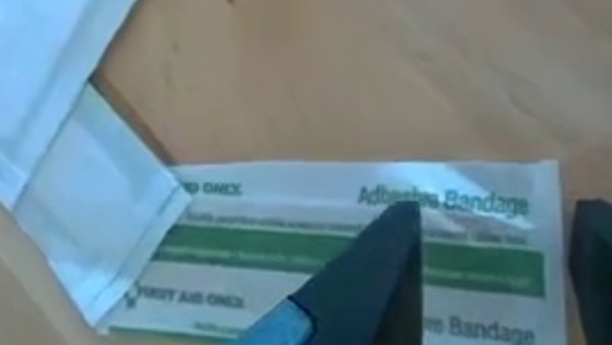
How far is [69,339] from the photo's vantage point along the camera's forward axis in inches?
6.20

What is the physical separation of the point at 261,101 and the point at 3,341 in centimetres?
7.9

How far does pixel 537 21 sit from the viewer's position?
0.104 metres

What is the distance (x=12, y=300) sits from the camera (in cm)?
16.4

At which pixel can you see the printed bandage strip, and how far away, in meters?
(482, 266), 0.113 meters

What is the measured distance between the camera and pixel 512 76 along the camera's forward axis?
0.351 ft

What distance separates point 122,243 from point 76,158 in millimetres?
18

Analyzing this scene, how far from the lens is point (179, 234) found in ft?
0.462

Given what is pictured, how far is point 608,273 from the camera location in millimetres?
87

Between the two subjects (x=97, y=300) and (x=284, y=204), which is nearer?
(x=284, y=204)

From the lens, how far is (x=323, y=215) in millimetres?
126

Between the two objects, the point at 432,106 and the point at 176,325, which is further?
the point at 176,325

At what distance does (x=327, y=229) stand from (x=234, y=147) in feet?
0.073

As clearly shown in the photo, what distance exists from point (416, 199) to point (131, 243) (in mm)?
57

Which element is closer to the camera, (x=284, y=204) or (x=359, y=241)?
(x=359, y=241)

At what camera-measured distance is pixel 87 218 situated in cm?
15.0

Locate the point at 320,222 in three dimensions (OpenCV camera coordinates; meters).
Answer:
(0.003, 0.008, 0.126)

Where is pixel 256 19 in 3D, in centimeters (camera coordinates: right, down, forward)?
(-0.8, -2.6, 12.8)
